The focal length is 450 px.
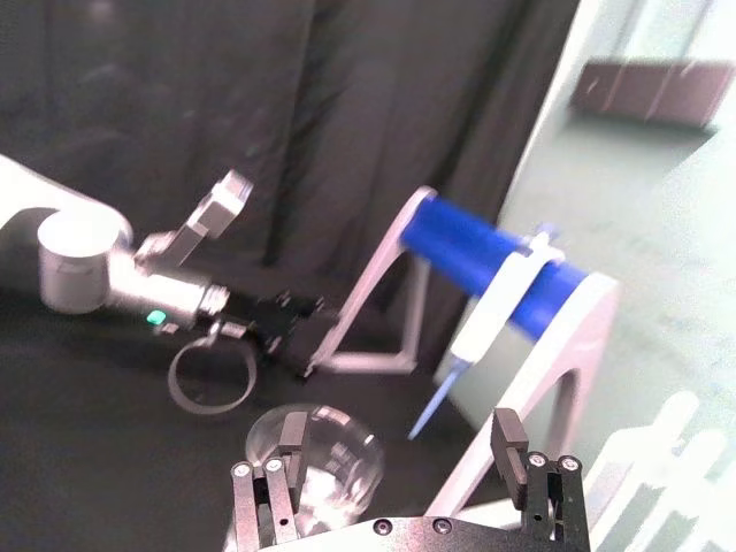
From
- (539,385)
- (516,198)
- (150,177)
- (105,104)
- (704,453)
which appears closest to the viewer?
(704,453)

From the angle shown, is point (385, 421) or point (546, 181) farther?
point (546, 181)

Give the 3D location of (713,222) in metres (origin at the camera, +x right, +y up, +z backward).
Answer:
(0.504, 0.079, -0.653)

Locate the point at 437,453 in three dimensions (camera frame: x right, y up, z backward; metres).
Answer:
(0.086, -0.217, -0.555)

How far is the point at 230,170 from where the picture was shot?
836mm

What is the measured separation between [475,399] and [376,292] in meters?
0.34

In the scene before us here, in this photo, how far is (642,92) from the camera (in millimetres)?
747

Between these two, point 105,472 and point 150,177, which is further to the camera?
point 150,177

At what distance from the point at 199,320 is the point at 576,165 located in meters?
0.76

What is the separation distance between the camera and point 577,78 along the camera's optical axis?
0.88m

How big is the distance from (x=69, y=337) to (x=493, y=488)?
0.53m

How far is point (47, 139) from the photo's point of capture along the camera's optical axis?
2.367 feet

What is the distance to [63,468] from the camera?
0.38 m

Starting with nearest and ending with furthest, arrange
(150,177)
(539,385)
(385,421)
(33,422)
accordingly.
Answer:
(539,385) → (33,422) → (385,421) → (150,177)

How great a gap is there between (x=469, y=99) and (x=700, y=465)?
0.78 meters

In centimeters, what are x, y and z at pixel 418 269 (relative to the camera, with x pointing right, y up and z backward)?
(7.1, 1.0, -63.4)

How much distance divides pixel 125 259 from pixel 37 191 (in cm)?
10.9

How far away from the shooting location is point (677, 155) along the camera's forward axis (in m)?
0.70

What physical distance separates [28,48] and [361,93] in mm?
528

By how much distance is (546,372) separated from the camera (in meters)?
0.37

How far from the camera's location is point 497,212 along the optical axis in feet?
3.36

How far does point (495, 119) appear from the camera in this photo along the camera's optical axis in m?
0.93

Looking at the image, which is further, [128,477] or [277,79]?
[277,79]
